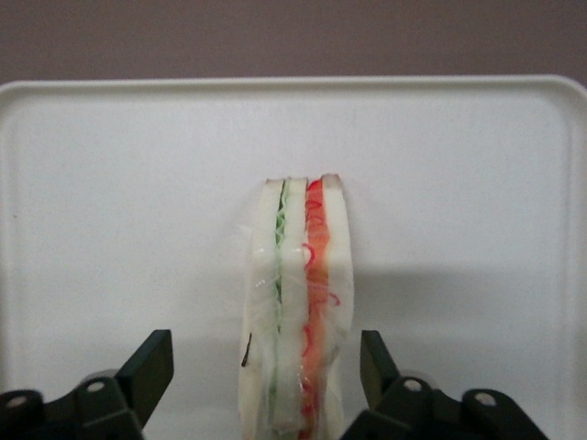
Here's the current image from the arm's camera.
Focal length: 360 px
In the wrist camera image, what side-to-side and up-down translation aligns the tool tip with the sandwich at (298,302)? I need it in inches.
right: 0.5 inches and up: 0.7 inches
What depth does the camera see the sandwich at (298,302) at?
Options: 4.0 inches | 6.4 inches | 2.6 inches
6.4 inches
